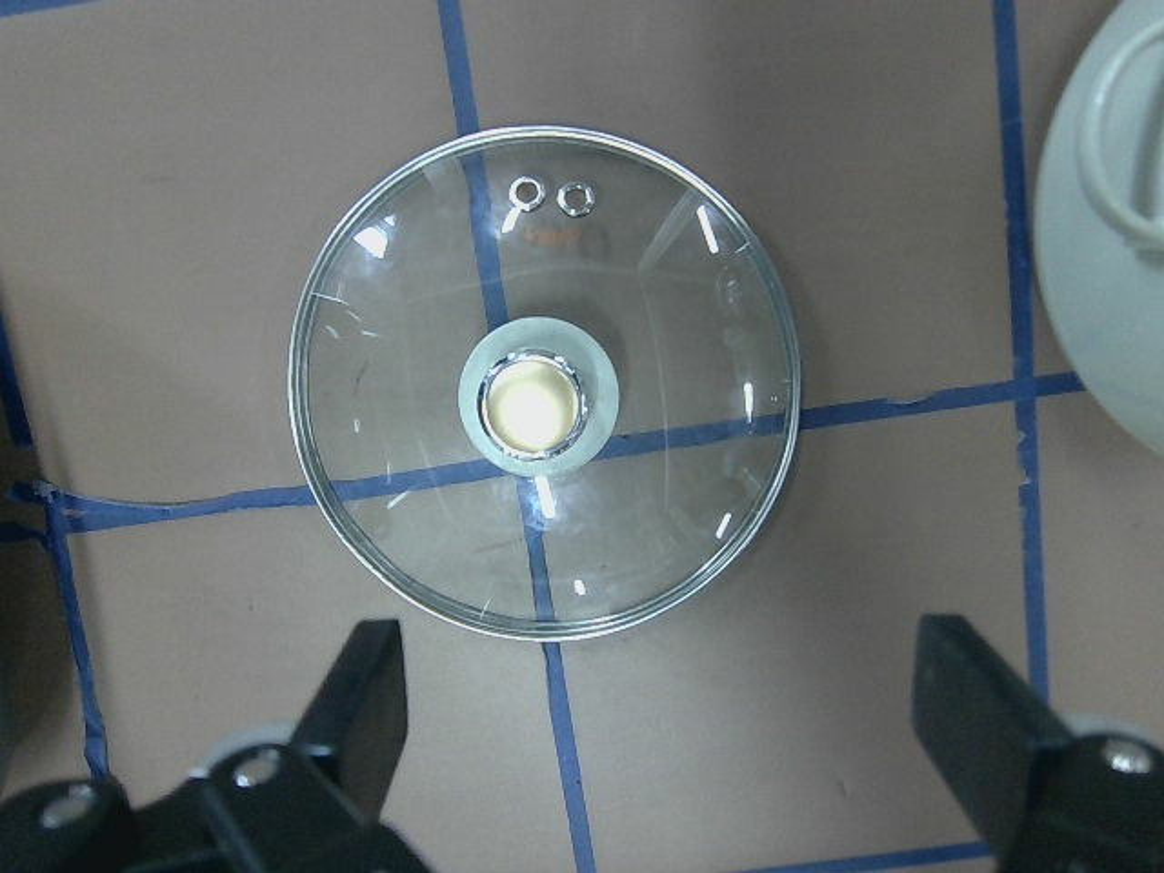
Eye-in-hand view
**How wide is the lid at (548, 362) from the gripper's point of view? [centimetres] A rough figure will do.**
about 24 cm

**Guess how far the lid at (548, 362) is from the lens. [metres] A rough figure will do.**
about 0.34 m

